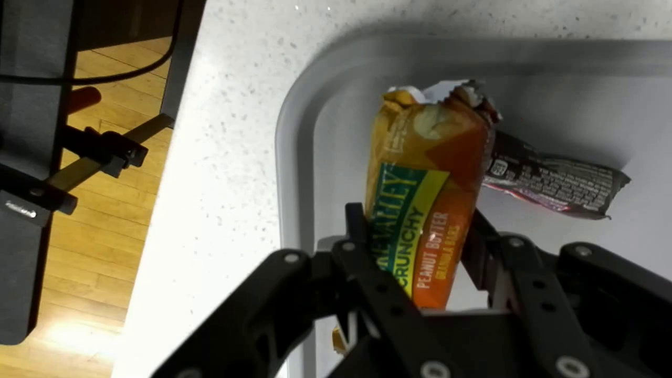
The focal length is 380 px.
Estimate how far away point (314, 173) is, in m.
0.225
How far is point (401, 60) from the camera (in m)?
0.191
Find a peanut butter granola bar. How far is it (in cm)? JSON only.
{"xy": [428, 199], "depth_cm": 13.9}
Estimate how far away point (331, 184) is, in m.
0.229
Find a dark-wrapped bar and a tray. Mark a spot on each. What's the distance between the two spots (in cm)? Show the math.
Dark-wrapped bar: at (554, 184), depth ≈ 20.0 cm
Tray: at (296, 158), depth ≈ 20.6 cm
Difference in the image plane ≈ 13.6 cm
Depth difference = 20.6 - 20.0 = 0.6 cm
Distance = √(difference in the image plane² + depth difference²) = √(13.6² + 0.6²) = 13.6 cm
